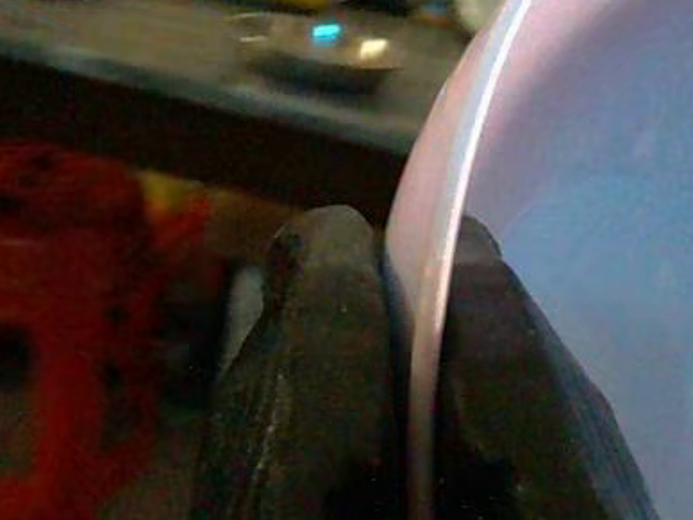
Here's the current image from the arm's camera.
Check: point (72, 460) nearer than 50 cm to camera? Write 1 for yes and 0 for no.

0

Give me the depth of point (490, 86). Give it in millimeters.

Roughly 70 mm

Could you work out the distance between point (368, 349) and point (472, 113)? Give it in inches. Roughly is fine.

Roughly 1 in

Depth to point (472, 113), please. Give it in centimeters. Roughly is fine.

Roughly 7 cm

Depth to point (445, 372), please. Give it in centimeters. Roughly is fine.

Roughly 7 cm

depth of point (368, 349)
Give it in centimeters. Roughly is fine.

Roughly 7 cm

